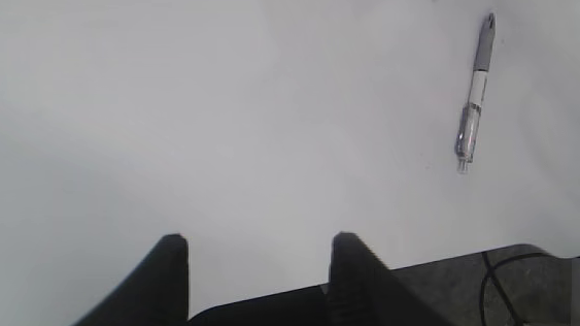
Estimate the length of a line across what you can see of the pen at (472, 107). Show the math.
Physical size ≈ 14.9 cm
Edge pixels: (460, 172), (490, 13)
Size in pixels = √((490 − 460)² + (172 − 13)²) = 162 px
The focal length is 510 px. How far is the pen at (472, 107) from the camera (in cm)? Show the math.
Depth = focal length × physical size ÷ size in pixels = 510 × 14.9 ÷ 162 = 46.9 cm
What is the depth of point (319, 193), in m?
0.425
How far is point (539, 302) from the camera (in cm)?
157.9
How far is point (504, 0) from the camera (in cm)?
47.7
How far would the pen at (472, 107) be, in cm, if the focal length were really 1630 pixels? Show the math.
Depth = focal length × physical size ÷ size in pixels = 1630 × 14.9 ÷ 162 = 149.9 cm
